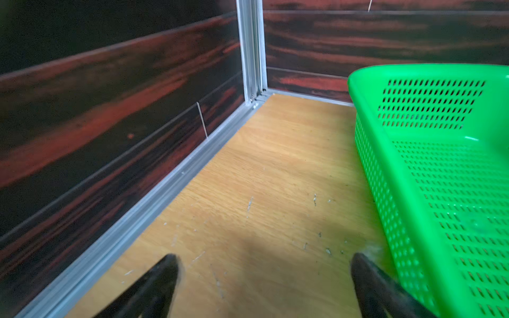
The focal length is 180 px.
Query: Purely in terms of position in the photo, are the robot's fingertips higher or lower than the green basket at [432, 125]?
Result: The robot's fingertips are lower in the photo.
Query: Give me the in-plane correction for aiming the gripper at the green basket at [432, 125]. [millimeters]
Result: Jog 264 mm right and 11 mm up.
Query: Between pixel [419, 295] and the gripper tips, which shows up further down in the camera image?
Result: Pixel [419, 295] is further down in the camera image.
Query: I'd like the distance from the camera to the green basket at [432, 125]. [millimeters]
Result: I'd say 274 mm.
